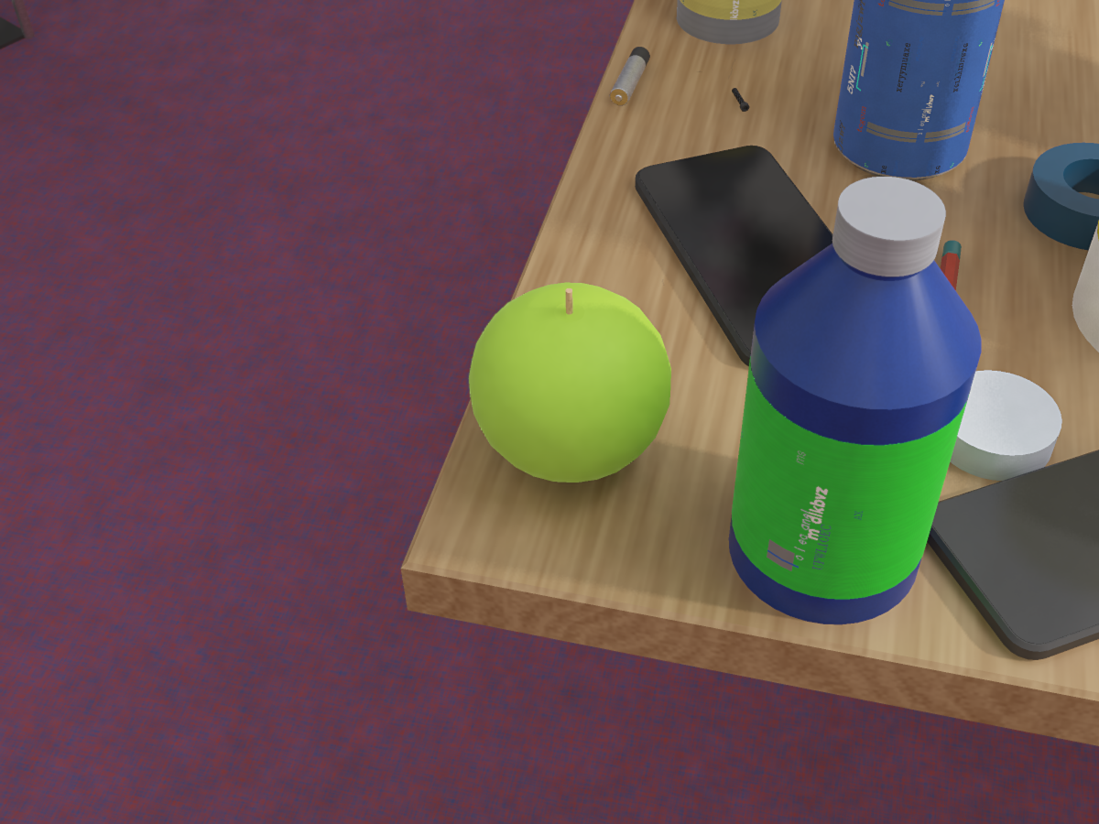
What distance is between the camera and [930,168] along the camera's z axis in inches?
24.96

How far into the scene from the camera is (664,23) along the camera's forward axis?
0.754 m

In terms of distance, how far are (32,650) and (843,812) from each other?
30.41 inches

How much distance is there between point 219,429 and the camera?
1.478 meters

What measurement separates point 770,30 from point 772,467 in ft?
1.300

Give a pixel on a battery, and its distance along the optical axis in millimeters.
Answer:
(629, 76), 696 millimeters

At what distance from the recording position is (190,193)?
5.878ft

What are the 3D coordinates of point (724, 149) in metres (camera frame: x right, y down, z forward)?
(0.088, -0.132, 0.665)

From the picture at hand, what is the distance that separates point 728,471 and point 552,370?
93 mm

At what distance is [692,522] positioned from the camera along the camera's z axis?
496mm

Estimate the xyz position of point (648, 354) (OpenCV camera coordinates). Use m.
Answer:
(0.036, -0.021, 0.476)

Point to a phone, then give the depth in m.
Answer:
(733, 229), 0.607 m

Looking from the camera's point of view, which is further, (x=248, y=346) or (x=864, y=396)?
(x=248, y=346)

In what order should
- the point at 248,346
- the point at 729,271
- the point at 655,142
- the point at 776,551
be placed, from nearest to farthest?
the point at 776,551 < the point at 729,271 < the point at 655,142 < the point at 248,346

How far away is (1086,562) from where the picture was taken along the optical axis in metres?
0.469

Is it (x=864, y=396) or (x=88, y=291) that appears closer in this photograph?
(x=864, y=396)

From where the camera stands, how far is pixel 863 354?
38.4 cm

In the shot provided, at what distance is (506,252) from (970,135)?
1.083 meters

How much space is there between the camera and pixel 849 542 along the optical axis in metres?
0.430
